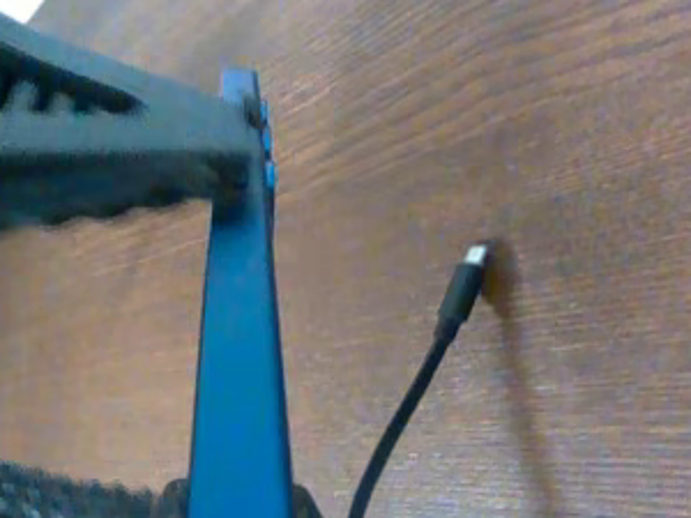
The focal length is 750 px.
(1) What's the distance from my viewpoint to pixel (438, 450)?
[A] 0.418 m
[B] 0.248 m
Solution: B
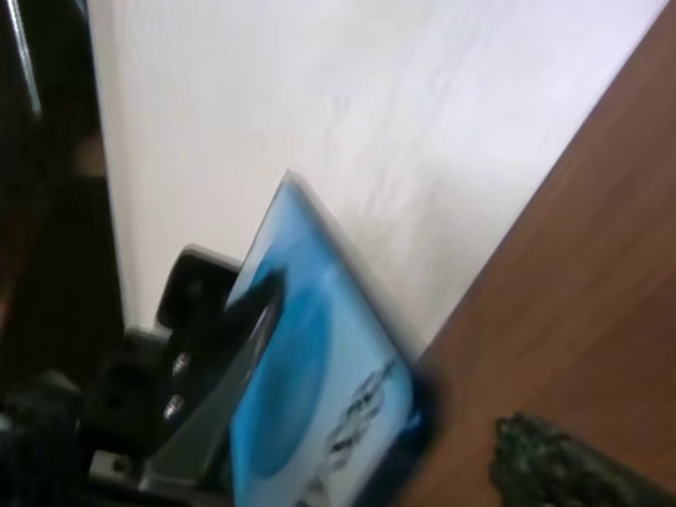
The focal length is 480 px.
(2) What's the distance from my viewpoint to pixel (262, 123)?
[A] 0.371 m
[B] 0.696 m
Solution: A
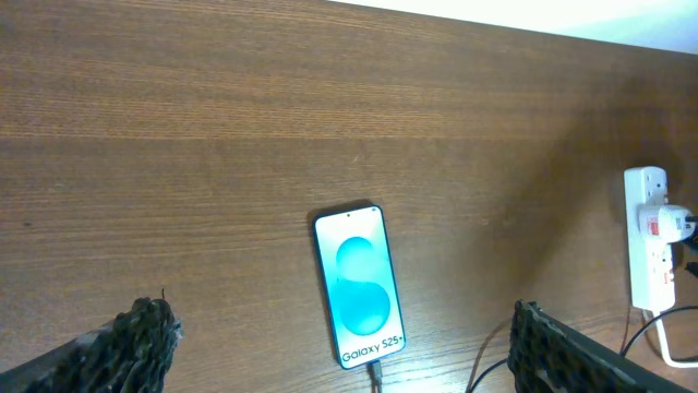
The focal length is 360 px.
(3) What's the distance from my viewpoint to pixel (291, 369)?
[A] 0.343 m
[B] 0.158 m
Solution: A
